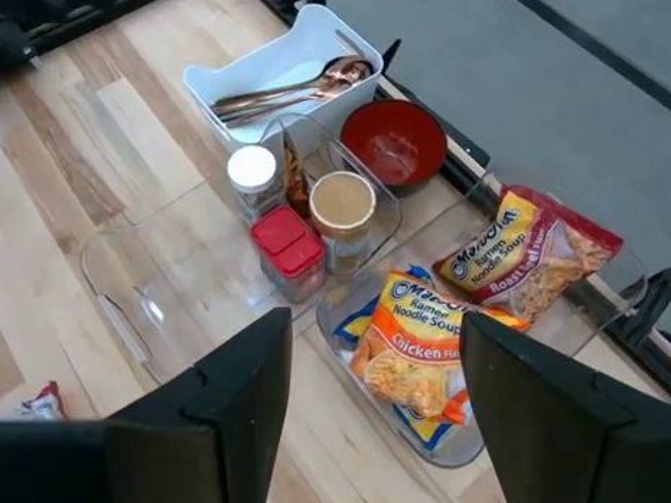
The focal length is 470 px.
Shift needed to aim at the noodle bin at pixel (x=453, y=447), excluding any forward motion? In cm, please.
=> Slide 9.8cm right and 26.7cm down.
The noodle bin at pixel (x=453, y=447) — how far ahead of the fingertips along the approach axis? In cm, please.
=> Looks like 24.5cm.
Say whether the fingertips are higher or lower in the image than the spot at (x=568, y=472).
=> In the image, the fingertips appear higher than the spot at (x=568, y=472).
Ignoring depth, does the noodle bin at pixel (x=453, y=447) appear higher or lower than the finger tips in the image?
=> In the image, the noodle bin at pixel (x=453, y=447) appears lower than the finger tips.
